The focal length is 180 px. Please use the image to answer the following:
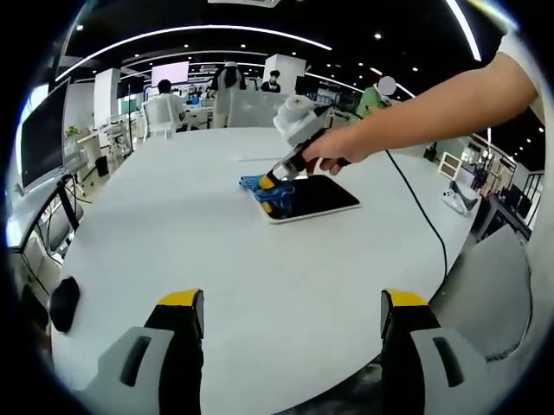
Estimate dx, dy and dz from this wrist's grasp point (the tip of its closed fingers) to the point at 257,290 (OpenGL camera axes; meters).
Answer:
(-0.036, -0.052, -0.095)

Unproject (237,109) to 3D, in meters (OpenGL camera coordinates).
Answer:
(-0.342, 0.702, -1.089)

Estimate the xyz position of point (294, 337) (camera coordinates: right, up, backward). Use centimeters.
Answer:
(0.8, -14.3, -17.3)

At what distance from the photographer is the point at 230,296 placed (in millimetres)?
205

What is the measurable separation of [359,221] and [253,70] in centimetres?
678.2

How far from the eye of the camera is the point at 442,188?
76.0 cm

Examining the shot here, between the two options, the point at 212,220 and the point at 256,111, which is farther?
the point at 256,111

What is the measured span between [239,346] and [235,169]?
463 mm

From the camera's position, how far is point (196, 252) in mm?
252

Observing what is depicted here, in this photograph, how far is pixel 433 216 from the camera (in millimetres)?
467

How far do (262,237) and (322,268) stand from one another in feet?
0.36

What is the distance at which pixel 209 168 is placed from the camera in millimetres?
507

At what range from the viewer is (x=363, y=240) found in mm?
330

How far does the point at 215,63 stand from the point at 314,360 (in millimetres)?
6857

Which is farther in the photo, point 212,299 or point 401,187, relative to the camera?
point 401,187

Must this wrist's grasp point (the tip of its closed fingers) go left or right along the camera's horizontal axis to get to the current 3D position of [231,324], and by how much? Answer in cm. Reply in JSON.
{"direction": "left", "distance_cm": 6.2}

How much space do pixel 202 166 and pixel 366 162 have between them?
70.8cm

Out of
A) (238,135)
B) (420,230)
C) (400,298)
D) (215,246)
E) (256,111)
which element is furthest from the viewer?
(256,111)

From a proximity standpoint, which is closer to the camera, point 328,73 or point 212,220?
point 212,220

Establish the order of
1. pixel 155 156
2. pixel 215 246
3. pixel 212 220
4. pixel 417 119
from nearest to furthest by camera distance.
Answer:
pixel 417 119
pixel 215 246
pixel 212 220
pixel 155 156

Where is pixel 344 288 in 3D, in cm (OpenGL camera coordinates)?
(8.1, -11.0, -23.8)

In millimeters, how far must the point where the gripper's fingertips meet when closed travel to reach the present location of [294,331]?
104

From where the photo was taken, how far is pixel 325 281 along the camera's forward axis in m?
0.24

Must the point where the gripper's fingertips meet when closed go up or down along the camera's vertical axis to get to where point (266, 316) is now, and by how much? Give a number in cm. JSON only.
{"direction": "down", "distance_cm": 7.3}

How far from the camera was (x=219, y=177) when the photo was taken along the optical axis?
1.519ft

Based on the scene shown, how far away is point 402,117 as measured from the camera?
0.19 metres

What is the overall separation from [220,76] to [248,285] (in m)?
2.66
